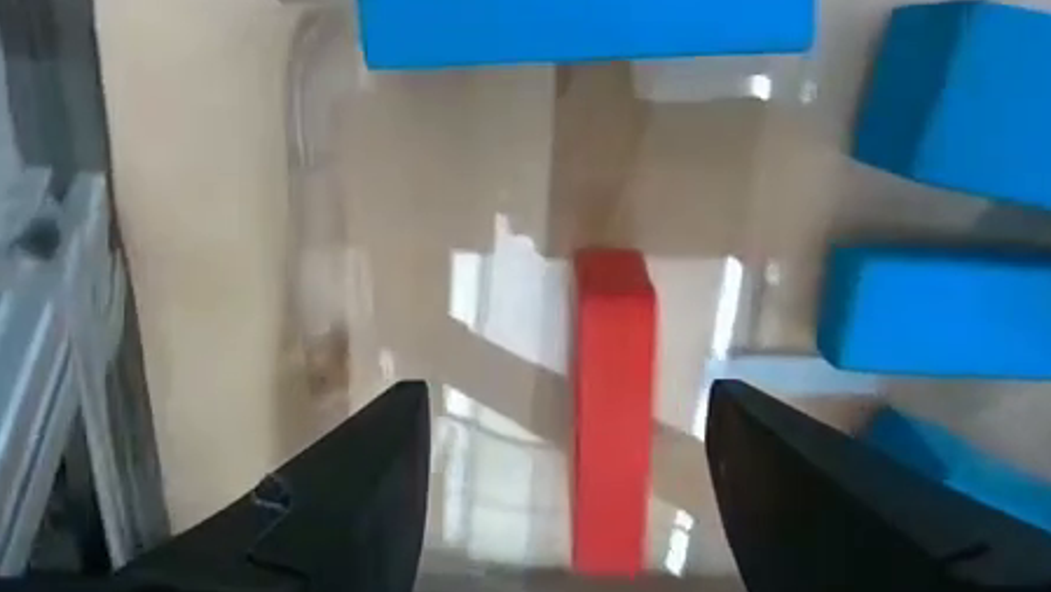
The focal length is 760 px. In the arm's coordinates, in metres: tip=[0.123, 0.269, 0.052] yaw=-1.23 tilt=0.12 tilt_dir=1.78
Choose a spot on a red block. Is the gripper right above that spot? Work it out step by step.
Red block: at (614, 286)
Spot straight below the gripper: (594, 336)
Gap right in the picture ≈ 0.004 m
Gap up in the picture ≈ 0.007 m
Picture right, in the arm's axes = (cos(yaw), sin(yaw)) = (cos(-1.23), sin(-1.23)) = (0.334, -0.942)
Picture up, in the arm's axes = (-sin(yaw), cos(yaw)) = (0.942, 0.334)
Move = gap right * picture right + gap up * picture up = 0.004 * (0.334, -0.942) + 0.007 * (0.942, 0.334) = (0.008, -0.001) m
Goal = tip + move = (0.123, 0.269) + (0.008, -0.001) = (0.131, 0.268) m
Distance to move = sqrt(0.008^2 + (-0.001)^2) = 0.008 m
Lined up (within 0.02 m)? 0.008 < 0.02, so yes
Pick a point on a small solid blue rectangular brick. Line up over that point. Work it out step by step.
Small solid blue rectangular brick: at (567, 15)
Spot straight below the gripper: (594, 336)
Gap right in the picture ≈ -0.006 m
Gap up in the picture ≈ 0.055 m
Picture right, in the arm's axes = (cos(yaw), sin(yaw)) = (cos(-1.23), sin(-1.23)) = (0.334, -0.942)
Picture up, in the arm's axes = (-sin(yaw), cos(yaw)) = (0.942, 0.334)
Move = gap right * picture right + gap up * picture up = -0.006 * (0.334, -0.942) + 0.055 * (0.942, 0.334) = (0.050, 0.024) m
Goal = tip + move = (0.123, 0.269) + (0.050, 0.024) = (0.173, 0.293) m
Distance to move = sqrt(0.050^2 + 0.024^2) = 0.055 m
Already lined up (within 0.02 m)? 0.055 >= 0.02, so no
